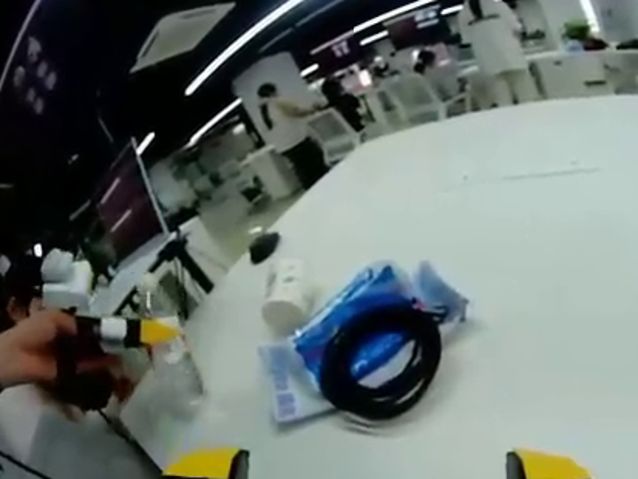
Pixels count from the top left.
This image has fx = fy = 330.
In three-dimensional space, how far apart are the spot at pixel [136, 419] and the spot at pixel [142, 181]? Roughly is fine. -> 47 centimeters
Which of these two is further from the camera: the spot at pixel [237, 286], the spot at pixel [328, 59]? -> The spot at pixel [328, 59]
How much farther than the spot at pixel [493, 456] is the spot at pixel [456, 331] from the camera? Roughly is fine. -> 11 centimeters
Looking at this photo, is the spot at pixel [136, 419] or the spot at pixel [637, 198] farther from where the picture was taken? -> The spot at pixel [136, 419]
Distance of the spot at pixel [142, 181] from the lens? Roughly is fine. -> 63 centimeters
